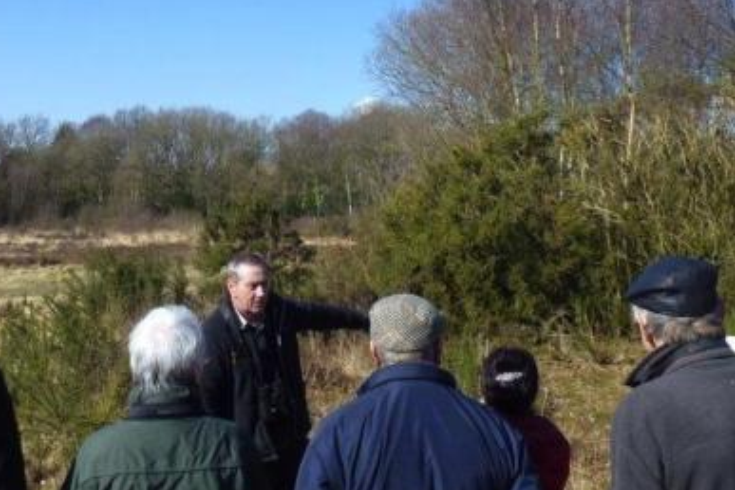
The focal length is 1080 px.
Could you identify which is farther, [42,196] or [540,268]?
[42,196]

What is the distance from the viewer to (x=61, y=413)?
27.6 feet

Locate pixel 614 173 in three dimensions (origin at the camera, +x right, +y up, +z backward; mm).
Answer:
(2715, 788, -11927)

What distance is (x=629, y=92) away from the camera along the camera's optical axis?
13.2m

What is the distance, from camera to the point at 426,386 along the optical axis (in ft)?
9.23

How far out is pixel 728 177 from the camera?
11.5 metres

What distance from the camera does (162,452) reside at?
113 inches

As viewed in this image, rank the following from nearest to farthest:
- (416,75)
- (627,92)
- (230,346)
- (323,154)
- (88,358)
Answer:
(230,346), (88,358), (627,92), (416,75), (323,154)

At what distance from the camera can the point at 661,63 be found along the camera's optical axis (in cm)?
1316

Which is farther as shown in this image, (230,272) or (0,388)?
(230,272)

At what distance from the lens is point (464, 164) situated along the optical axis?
37.2 feet

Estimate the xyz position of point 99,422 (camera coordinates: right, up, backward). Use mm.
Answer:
(-2066, -1368, -8273)

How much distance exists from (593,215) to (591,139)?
1134 millimetres

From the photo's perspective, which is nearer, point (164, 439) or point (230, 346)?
point (164, 439)

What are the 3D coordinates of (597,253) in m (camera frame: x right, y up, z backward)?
(2.41, -0.09, -11.42)

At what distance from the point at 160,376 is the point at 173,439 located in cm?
17

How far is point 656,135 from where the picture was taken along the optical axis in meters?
12.1

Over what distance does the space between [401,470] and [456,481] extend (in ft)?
0.46

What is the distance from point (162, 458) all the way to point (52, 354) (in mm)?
6375

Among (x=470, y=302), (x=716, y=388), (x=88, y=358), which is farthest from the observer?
(x=470, y=302)

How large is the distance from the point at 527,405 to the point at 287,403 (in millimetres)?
1799

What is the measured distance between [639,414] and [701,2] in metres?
10.2

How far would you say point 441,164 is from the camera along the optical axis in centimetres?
1156
